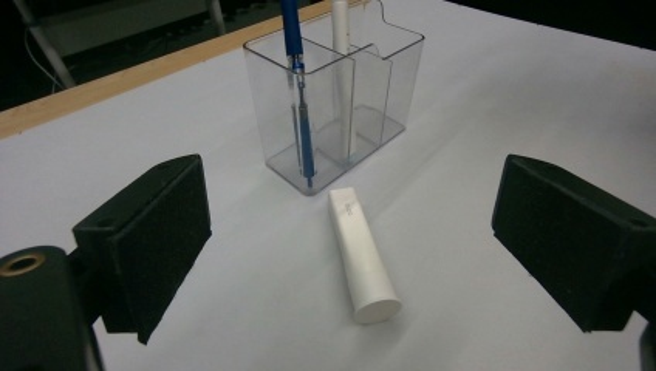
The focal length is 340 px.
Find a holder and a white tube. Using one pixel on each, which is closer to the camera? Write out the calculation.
Holder: at (358, 84), depth ≈ 22.3 cm
White tube: at (376, 303), depth ≈ 17.5 cm
Comparison: 17.5 < 22.3
Answer: white tube
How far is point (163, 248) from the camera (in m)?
0.073
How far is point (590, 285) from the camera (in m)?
0.064
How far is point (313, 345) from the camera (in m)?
0.183
